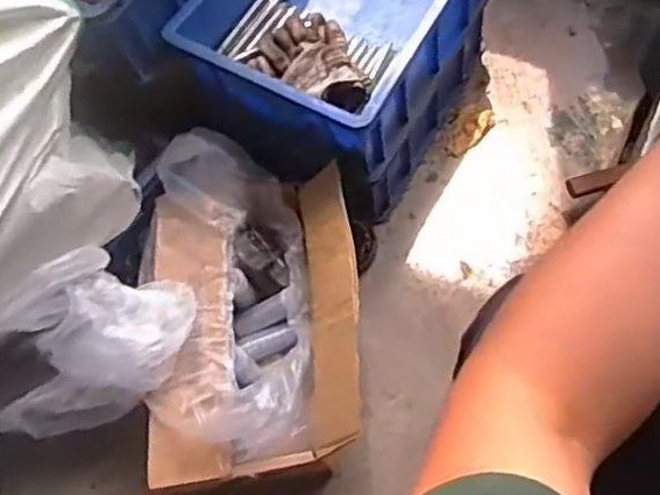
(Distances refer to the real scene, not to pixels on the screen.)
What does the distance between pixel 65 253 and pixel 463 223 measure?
0.528 meters

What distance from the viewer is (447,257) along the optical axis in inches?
40.07

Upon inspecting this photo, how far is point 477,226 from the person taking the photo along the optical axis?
1028 millimetres

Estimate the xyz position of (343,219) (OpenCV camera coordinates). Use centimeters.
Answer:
(1.9, -3.5, 85.9)

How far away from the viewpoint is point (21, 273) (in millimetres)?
797

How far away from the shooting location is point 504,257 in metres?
1.007

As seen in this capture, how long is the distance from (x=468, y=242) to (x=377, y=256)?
135 mm

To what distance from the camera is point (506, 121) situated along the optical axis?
1.093 meters

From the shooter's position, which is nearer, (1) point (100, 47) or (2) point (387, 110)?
(2) point (387, 110)

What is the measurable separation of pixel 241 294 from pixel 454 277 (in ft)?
0.973

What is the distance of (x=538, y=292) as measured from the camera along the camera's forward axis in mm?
400

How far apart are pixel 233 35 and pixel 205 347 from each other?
414 millimetres

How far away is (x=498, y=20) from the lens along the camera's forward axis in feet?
3.762

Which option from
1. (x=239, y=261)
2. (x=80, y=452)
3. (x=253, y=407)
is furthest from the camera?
(x=80, y=452)

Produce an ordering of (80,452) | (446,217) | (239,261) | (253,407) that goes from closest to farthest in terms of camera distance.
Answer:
1. (253,407)
2. (239,261)
3. (446,217)
4. (80,452)

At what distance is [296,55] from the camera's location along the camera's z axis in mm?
916

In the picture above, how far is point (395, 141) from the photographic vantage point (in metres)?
0.919

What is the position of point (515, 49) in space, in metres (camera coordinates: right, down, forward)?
(0.312, -0.333, 1.135)

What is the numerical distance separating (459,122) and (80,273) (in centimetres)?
57.7

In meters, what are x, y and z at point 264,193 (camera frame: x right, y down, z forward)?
(-0.084, -0.073, 0.964)

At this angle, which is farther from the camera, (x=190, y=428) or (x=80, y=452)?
(x=80, y=452)

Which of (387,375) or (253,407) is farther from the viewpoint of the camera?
(387,375)

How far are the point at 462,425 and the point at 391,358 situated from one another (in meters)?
0.612
